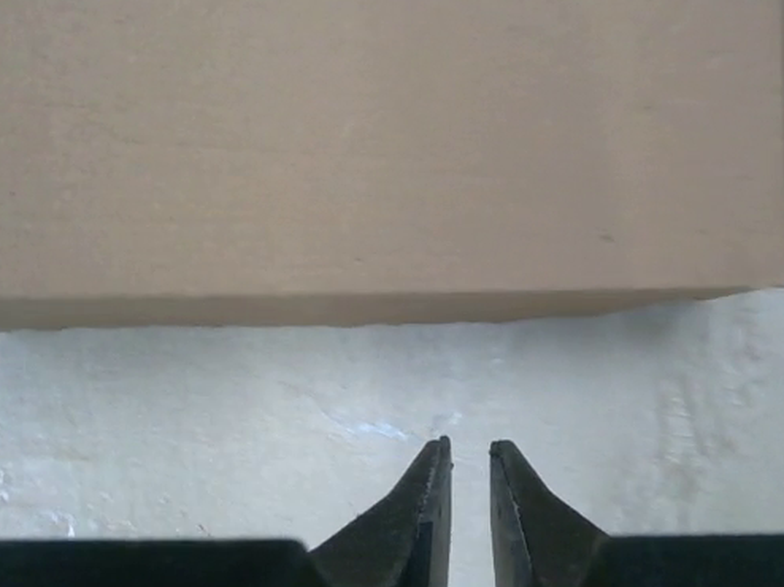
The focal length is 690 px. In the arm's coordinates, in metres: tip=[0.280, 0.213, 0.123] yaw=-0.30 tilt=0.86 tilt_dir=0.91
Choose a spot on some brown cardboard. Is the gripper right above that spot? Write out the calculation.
Brown cardboard: at (297, 121)
Where the gripper would land: (358, 377)
Gap right in the picture ≈ -0.030 m
Gap up in the picture ≈ 0.077 m
Picture right, in the arm's axes = (cos(yaw), sin(yaw)) = (cos(-0.30), sin(-0.30)) = (0.955, -0.296)
Picture up, in the arm's axes = (-sin(yaw), cos(yaw)) = (0.296, 0.955)
Move = gap right × picture right + gap up × picture up = -0.030 × (0.955, -0.296) + 0.077 × (0.296, 0.955) = (-0.006, 0.082) m
Target = tip + move = (0.280, 0.213) + (-0.006, 0.082) = (0.274, 0.295) m
Length of the move = √((-0.006)² + 0.082²) = 0.082 m
Lined up (within 0.02 m)? 0.082 ≥ 0.02, so no
